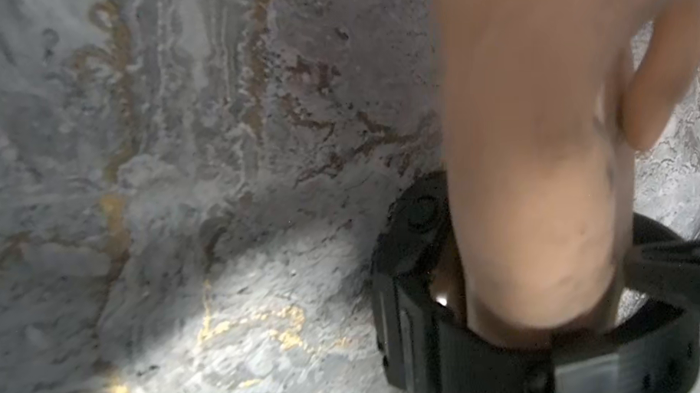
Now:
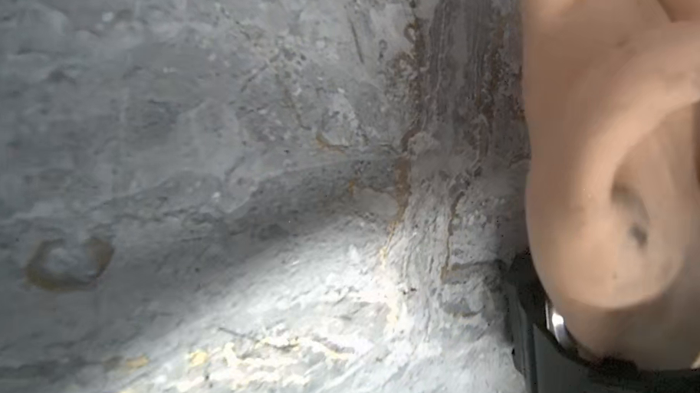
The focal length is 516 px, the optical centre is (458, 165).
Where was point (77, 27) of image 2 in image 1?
out of view
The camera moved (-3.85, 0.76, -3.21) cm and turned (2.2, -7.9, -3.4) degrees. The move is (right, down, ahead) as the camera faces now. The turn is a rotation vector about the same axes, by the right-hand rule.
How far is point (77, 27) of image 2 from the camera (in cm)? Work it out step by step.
Same point in image 1: out of view, so can't triangulate
Depth by eye ≈ 10.1 cm
